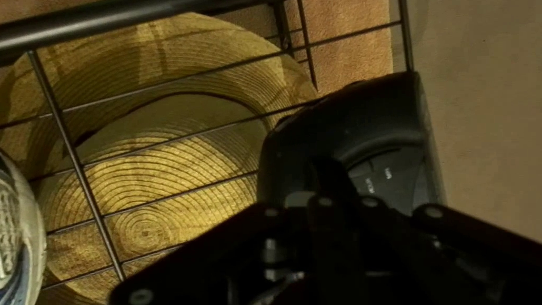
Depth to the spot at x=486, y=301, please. 0.078 meters
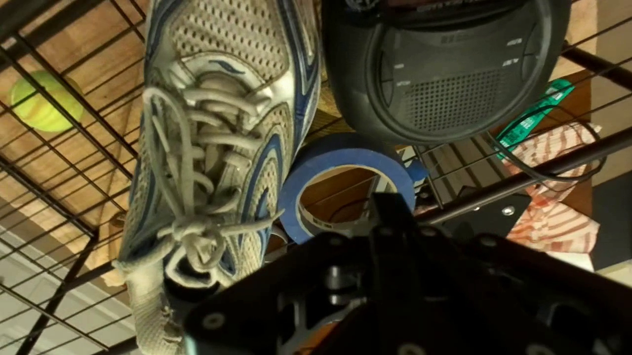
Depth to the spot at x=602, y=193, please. 0.858 meters
